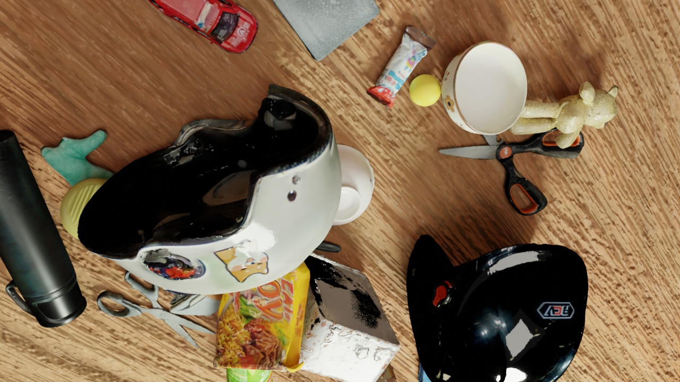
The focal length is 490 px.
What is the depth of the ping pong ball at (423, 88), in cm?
62.2
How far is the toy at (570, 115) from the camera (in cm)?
66.5
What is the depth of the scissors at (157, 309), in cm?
69.9
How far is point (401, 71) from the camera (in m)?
0.598
